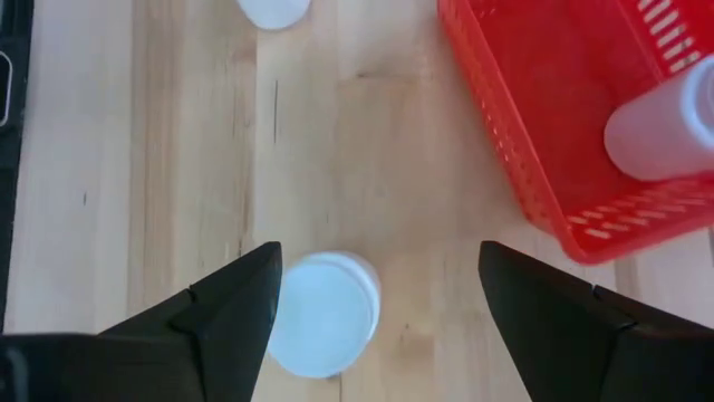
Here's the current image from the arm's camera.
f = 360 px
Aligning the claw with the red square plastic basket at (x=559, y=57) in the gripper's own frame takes 9.5 centimetres to the right and 5.9 centimetres up.
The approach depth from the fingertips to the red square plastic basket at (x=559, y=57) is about 10.3 centimetres.
